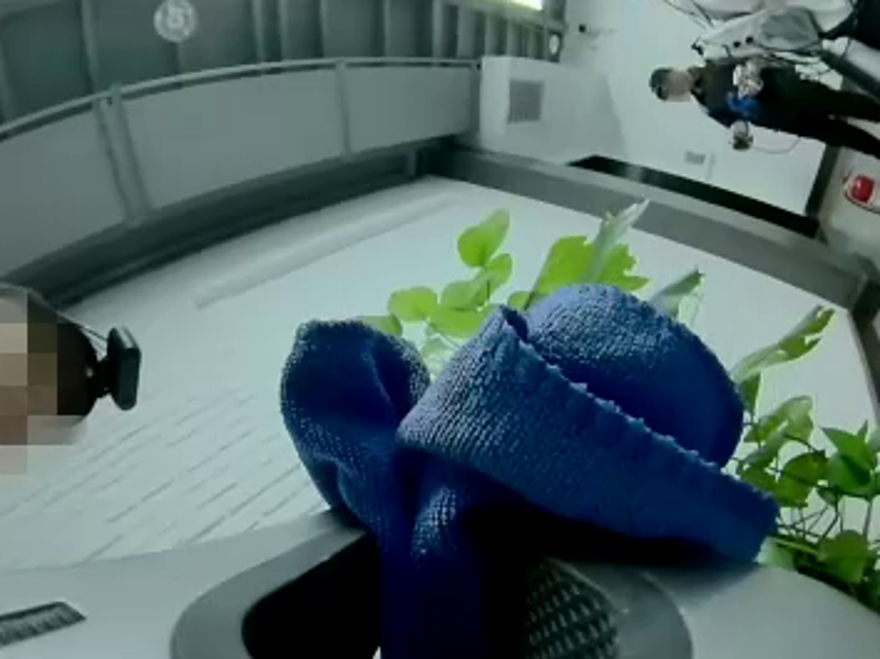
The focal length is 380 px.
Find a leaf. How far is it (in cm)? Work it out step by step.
Position in the image: (476, 244)
Edges: (463, 258), (507, 214)
Size in the image = √((507 − 463)² + (258 − 214)²) = 62 px
Actual size ≈ 12.4 cm
Distance = focal length × actual size ÷ size in the image = 380 × 12.4 ÷ 62 = 76.0 cm
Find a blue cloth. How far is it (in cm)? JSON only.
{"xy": [585, 409], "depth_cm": 7.5}
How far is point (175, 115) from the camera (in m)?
1.526
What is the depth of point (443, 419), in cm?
8.4
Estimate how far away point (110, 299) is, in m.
1.720
